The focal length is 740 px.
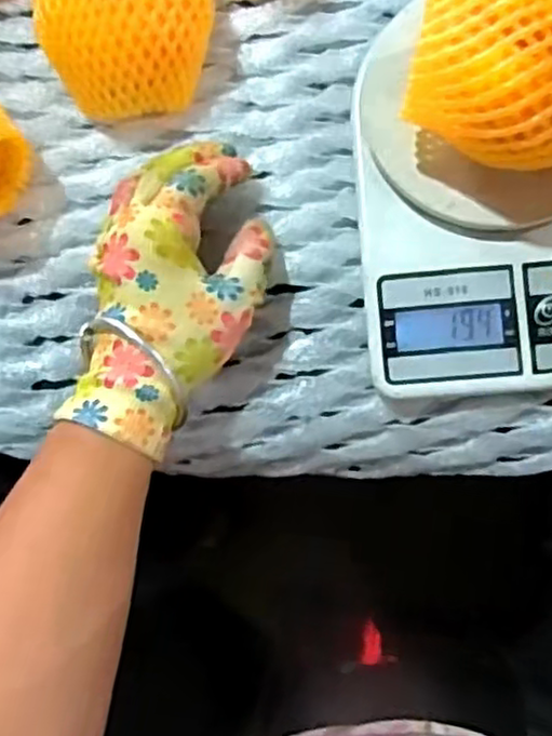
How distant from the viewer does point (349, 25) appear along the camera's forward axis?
1.346 ft

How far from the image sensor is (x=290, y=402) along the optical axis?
1.274 ft

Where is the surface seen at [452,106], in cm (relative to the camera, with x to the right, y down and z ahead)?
(7.7, -11.4, 31.2)

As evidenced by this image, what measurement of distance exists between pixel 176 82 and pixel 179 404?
176 millimetres

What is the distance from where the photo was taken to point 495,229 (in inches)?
14.06

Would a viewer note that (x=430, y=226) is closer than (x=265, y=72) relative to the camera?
Yes

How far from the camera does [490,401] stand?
371 millimetres

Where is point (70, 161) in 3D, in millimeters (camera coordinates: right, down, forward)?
(-117, -118, 424)

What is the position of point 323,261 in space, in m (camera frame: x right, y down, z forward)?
(0.026, -0.058, 0.395)

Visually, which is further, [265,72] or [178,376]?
[265,72]

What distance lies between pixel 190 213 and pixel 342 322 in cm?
9.7

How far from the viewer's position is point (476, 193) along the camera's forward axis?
0.356 metres

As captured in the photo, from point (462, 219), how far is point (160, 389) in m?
0.169

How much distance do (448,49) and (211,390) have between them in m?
0.203

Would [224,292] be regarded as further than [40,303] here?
No

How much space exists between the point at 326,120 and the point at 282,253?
0.082 metres

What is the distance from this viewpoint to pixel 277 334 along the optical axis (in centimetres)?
39.2

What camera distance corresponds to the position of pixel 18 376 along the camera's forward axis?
403mm

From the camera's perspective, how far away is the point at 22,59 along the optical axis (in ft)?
1.418

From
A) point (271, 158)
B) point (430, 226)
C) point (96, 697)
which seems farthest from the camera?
point (271, 158)

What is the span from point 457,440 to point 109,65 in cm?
26.6

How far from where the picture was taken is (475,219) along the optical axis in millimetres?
357

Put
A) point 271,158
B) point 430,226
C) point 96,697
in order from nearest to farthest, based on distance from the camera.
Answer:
point 96,697
point 430,226
point 271,158
